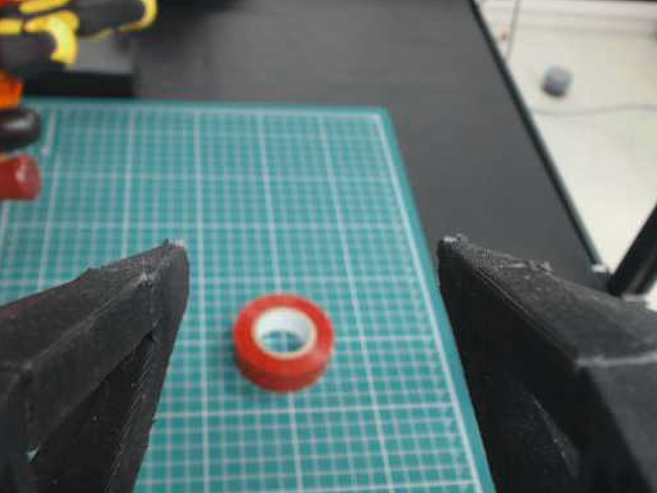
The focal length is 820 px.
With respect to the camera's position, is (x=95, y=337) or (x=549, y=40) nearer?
(x=95, y=337)

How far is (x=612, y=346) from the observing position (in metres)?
0.100

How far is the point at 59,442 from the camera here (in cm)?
12.8

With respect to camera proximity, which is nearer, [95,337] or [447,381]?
[95,337]

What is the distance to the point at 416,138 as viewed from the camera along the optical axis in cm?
67.2

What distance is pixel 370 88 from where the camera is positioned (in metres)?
0.709

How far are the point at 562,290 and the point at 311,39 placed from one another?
2.158 ft

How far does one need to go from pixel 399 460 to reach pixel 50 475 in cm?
35.9

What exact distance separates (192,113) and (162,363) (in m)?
0.525

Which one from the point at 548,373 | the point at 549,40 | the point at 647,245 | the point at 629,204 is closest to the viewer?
the point at 548,373

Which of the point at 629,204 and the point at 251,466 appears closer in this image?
the point at 251,466

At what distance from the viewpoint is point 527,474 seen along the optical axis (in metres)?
0.126

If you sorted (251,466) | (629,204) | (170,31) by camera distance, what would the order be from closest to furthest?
(251,466)
(170,31)
(629,204)

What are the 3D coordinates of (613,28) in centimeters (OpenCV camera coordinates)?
(86.0, -65.6, 244.4)

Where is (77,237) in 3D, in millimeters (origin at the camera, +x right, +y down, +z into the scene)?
(-167, -6, 547)

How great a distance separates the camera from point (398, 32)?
78.0cm

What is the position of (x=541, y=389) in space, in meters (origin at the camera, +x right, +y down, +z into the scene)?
(0.030, 0.020, 0.115)

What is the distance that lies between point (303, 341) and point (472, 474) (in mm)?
127

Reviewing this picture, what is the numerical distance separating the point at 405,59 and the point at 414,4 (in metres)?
0.104

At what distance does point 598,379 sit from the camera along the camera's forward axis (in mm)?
94

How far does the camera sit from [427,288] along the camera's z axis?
55.6cm

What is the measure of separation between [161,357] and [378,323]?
0.389 meters

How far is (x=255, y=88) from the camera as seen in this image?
0.686 metres
